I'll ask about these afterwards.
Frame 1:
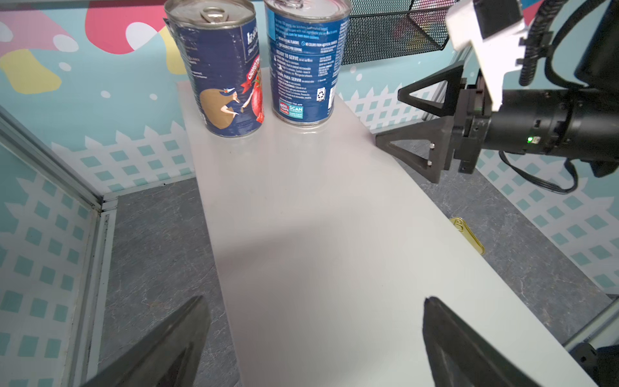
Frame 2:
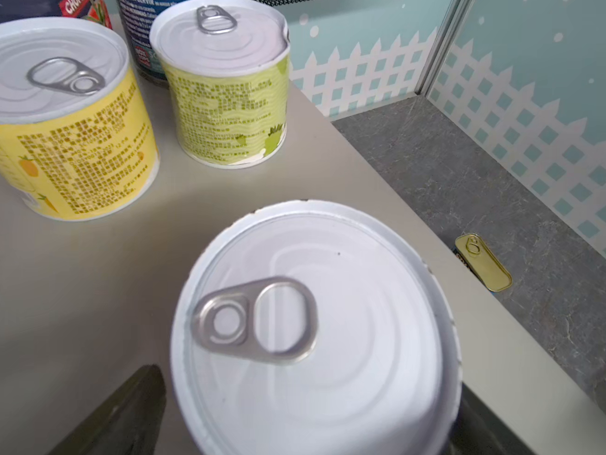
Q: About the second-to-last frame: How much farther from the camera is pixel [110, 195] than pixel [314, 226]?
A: 40.9 centimeters
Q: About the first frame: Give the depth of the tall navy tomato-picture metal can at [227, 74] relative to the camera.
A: 19.8 centimeters
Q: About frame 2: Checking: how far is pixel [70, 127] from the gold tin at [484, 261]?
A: 59.3 centimeters
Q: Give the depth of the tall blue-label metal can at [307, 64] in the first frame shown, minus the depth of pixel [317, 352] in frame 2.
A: 13.5 centimeters
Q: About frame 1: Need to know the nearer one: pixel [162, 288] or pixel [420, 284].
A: pixel [420, 284]
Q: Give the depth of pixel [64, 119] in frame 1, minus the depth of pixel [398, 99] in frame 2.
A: -43.8 centimeters
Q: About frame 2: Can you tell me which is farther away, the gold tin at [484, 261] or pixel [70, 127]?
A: the gold tin at [484, 261]
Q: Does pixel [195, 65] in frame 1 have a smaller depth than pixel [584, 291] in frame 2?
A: yes
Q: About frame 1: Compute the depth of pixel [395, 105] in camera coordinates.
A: 83.1 centimeters
